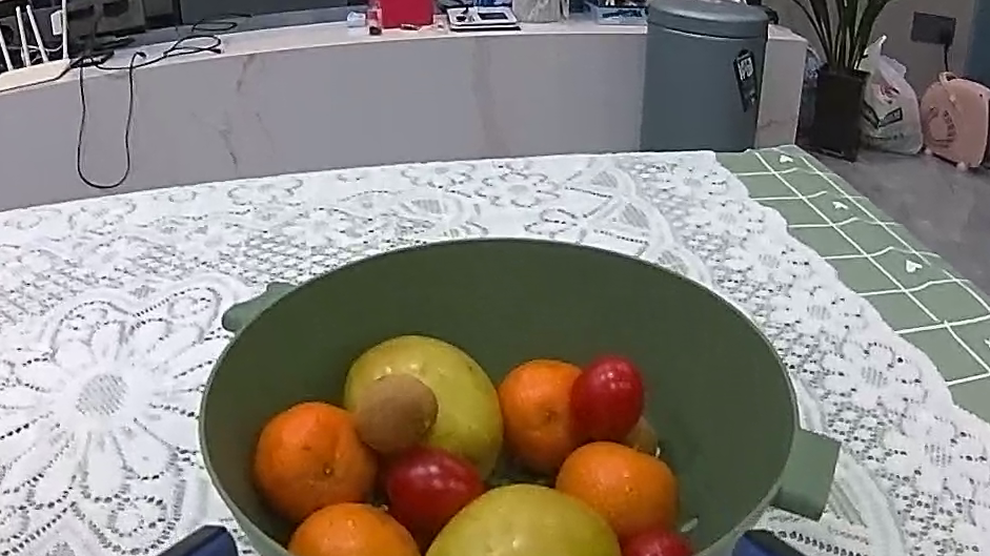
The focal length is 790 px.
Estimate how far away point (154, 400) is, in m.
0.381
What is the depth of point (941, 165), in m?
1.841
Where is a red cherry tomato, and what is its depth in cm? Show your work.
Position in the image: (606, 396)
Opposite edges: (607, 356), (607, 439)
Apparent size = 439 - 356 = 83 px
Real size ~ 3.1 cm
Distance from the camera = focal length * real size / apparent size = 790 * 3.1 / 83 = 29.5 cm
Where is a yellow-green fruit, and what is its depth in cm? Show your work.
Position in the image: (525, 543)
Opposite edges: (431, 544), (619, 544)
Apparent size = 619 - 431 = 188 px
Real size ~ 5.8 cm
Distance from the camera = focal length * real size / apparent size = 790 * 5.8 / 188 = 24.4 cm
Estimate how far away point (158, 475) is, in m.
0.335
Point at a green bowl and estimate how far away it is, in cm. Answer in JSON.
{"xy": [512, 302], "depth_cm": 34.2}
